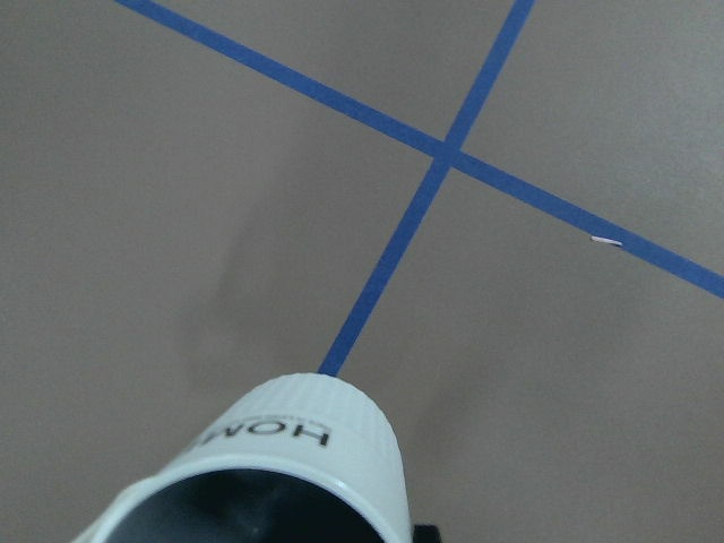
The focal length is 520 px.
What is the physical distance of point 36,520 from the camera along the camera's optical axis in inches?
11.37

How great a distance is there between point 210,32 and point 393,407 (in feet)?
0.784

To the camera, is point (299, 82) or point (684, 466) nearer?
point (684, 466)

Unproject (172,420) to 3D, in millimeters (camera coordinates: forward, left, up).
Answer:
(286, 104, -82)

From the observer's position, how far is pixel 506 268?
0.900 ft

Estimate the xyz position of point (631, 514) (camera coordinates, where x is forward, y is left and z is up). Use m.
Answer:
(0.255, -0.131, -0.120)

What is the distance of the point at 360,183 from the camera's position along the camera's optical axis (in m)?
0.288

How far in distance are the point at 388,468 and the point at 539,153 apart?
0.679 ft

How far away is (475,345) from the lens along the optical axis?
0.272m

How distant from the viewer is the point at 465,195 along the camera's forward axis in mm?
281

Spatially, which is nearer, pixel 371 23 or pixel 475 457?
pixel 475 457

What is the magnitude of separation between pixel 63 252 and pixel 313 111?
6.54 inches

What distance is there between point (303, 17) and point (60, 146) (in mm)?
163

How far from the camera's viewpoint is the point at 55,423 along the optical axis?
0.962ft

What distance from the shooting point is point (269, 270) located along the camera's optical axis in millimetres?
288

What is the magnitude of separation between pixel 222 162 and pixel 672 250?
245 mm

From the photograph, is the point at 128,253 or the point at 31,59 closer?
the point at 128,253

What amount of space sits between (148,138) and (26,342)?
137mm

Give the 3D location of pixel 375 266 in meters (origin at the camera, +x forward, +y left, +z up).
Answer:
(0.282, -0.006, 0.002)

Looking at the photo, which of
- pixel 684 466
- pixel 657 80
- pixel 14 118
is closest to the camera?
pixel 684 466

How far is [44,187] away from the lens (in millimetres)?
309

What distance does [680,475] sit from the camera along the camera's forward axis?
25.4cm

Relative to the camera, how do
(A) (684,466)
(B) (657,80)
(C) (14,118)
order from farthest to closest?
(C) (14,118)
(B) (657,80)
(A) (684,466)
